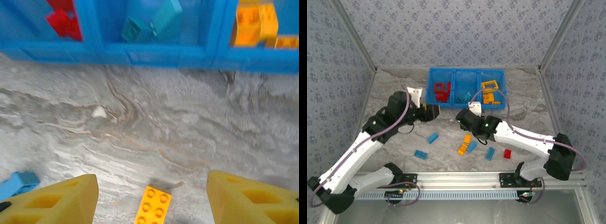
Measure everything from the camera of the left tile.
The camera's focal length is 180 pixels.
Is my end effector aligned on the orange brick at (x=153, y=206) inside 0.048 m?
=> no
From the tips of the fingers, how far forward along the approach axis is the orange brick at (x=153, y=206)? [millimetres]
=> 76
